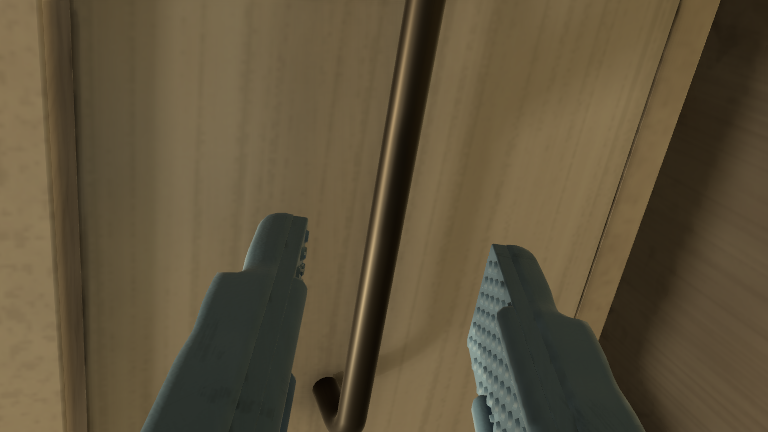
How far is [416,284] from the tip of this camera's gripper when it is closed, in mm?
80

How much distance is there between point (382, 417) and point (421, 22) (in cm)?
16.4

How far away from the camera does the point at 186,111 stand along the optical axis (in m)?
0.18

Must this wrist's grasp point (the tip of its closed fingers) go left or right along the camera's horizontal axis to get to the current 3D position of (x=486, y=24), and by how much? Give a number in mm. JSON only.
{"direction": "right", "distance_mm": 30}

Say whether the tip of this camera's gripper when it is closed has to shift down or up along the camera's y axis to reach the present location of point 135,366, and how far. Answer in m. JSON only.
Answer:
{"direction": "down", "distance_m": 0.033}

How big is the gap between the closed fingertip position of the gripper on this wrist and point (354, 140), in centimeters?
6.1

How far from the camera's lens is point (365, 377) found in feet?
0.65

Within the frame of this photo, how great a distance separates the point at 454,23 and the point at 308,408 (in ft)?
0.48

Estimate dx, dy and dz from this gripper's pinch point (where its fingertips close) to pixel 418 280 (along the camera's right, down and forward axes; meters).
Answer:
(0.011, 0.008, 0.079)

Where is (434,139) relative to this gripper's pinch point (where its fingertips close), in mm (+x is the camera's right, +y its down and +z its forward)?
(15, -40, 55)

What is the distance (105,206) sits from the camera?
18.0 cm

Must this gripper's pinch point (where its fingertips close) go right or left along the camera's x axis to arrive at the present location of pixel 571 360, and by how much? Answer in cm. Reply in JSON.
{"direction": "right", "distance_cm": 3.0}

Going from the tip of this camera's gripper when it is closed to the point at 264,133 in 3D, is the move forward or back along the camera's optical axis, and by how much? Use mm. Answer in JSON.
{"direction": "forward", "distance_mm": 34}

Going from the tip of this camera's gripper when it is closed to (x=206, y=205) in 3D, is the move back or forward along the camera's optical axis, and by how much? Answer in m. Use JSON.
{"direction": "forward", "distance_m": 0.038}

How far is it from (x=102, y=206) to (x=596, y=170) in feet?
0.56

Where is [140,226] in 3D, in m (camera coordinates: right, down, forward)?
(-0.071, 0.003, 0.187)

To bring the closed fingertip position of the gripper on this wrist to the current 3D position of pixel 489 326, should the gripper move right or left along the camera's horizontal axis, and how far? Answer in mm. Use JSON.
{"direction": "right", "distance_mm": 21}

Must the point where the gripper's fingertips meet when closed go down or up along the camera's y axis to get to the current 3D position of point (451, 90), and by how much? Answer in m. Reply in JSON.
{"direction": "up", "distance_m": 0.055}

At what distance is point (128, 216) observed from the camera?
18.4cm

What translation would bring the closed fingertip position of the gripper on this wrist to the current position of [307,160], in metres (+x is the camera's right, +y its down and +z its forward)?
(-0.025, -0.033, 0.043)
